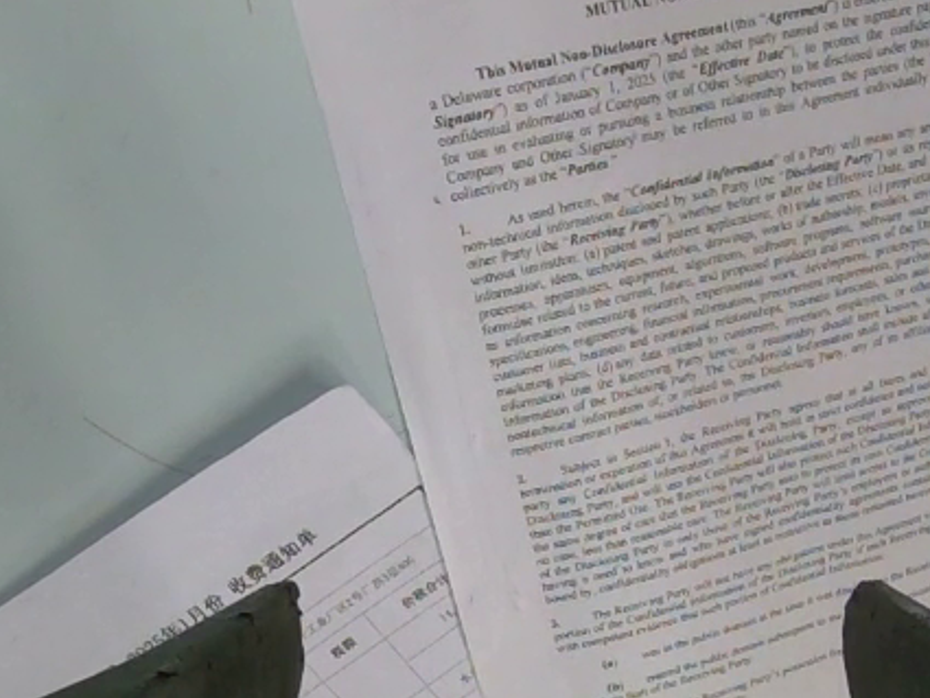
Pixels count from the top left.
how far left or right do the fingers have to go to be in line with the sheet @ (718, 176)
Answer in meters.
0.038 to the right

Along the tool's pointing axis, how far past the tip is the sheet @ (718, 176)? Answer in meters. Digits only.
0.139

